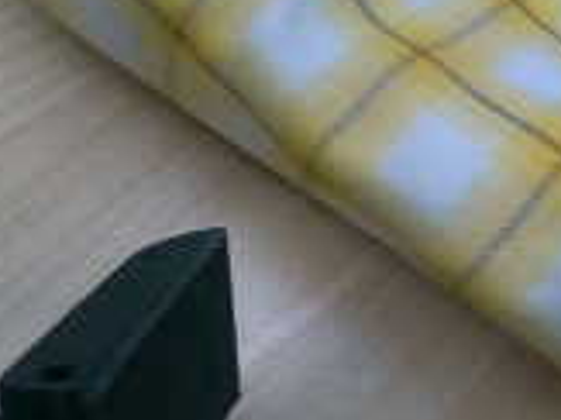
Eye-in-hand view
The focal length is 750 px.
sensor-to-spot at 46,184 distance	144 millimetres
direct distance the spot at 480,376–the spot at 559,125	48 millimetres
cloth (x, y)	528,36
